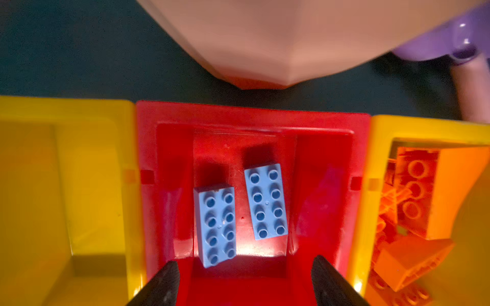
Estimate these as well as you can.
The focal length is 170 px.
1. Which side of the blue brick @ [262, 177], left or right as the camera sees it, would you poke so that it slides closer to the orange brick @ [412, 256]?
Left.
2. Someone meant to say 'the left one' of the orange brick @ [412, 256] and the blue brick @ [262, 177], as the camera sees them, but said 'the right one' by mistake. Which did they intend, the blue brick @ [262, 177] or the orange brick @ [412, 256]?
The blue brick.
